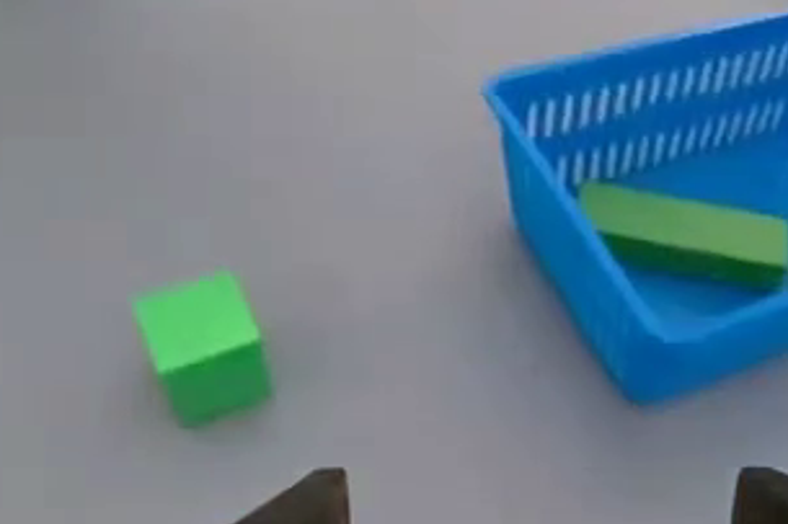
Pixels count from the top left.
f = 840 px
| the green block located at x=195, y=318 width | 30 millimetres |
